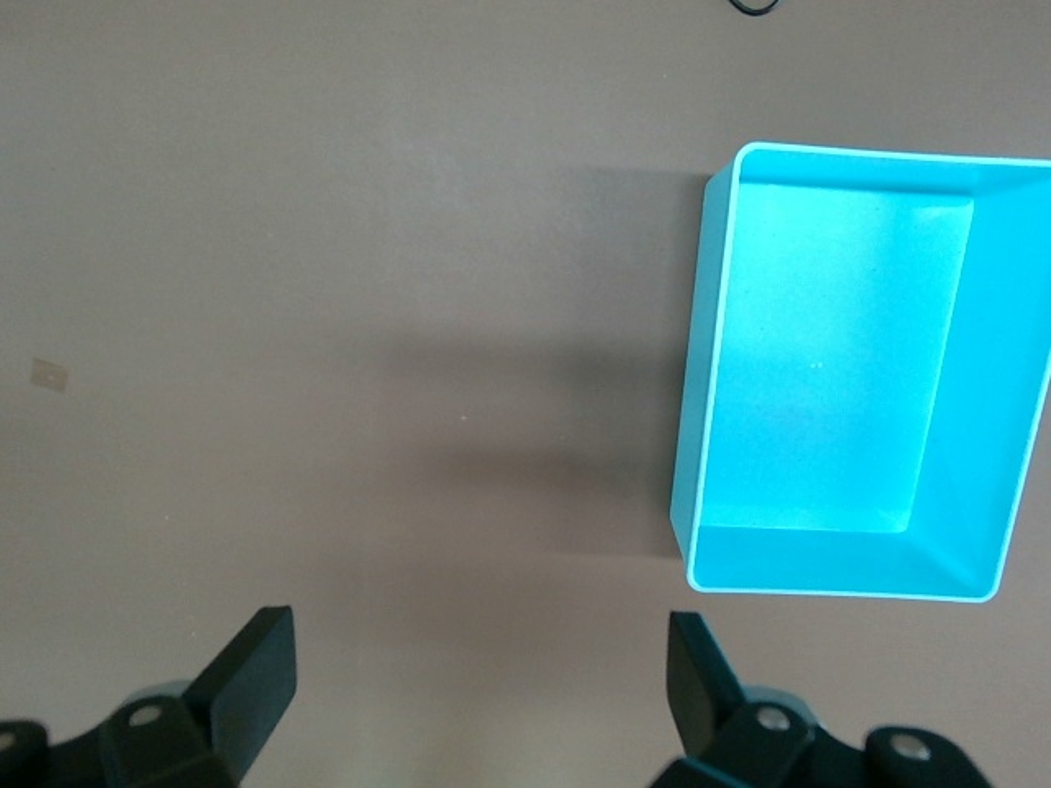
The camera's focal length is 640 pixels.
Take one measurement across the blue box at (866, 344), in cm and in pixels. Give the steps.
True size ≈ 31.8 cm
Endpoints: (850, 595), (879, 152)
Apparent size = √((879 - 850)² + (595 - 152)²) = 444 px
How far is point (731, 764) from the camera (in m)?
0.09
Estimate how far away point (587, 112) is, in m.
0.50
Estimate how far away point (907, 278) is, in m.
0.53
